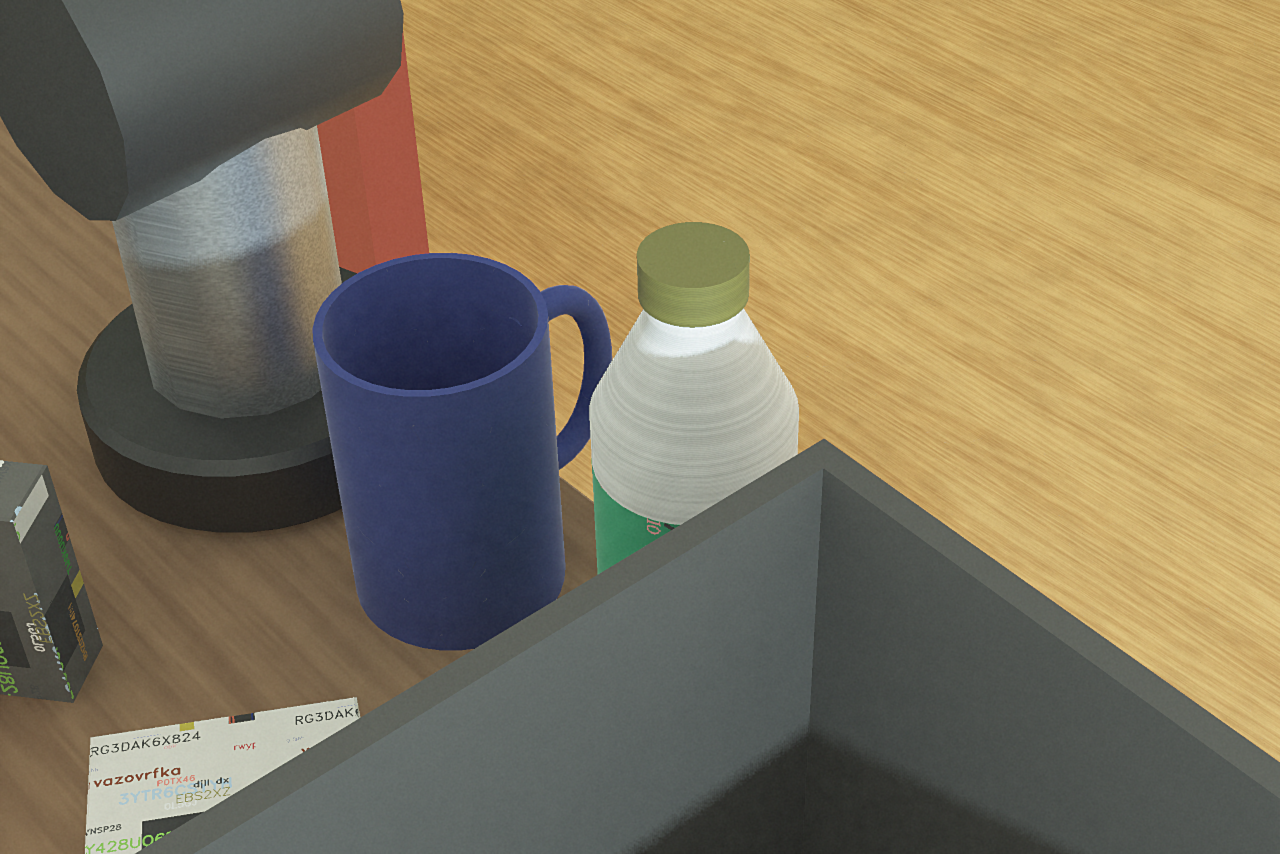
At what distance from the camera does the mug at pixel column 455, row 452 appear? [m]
0.57

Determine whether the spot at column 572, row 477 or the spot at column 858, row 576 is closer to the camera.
spot at column 858, row 576

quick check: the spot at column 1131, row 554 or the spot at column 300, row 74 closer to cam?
spot at column 300, row 74

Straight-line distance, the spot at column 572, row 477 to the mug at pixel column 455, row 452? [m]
1.19

